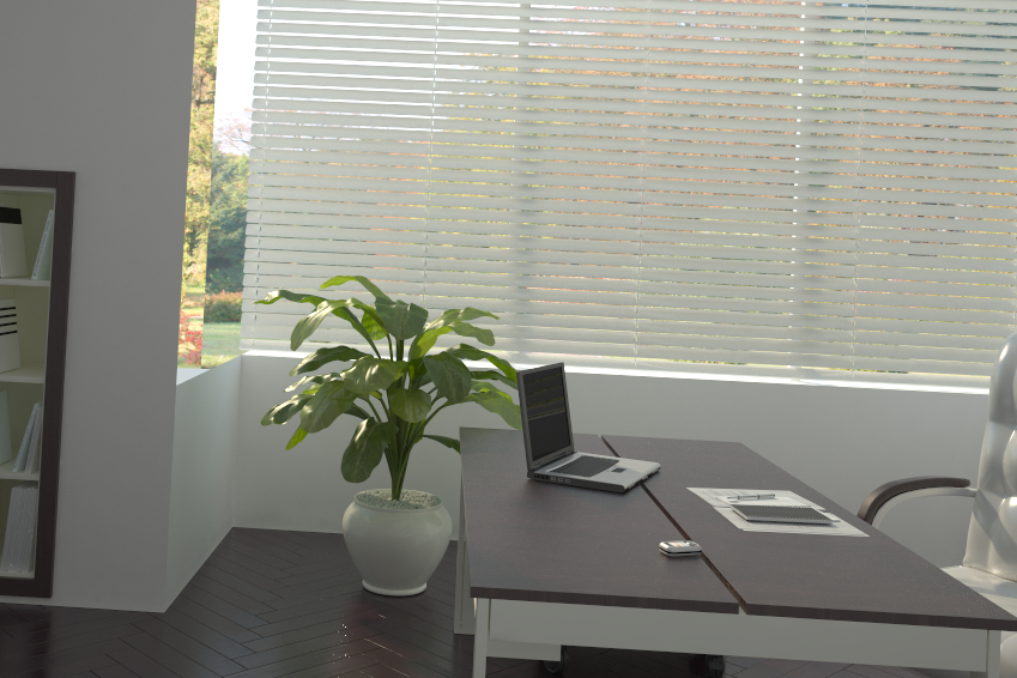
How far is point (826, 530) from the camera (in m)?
2.54
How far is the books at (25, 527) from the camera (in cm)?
386.6
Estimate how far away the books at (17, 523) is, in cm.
386.6
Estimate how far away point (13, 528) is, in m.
3.85
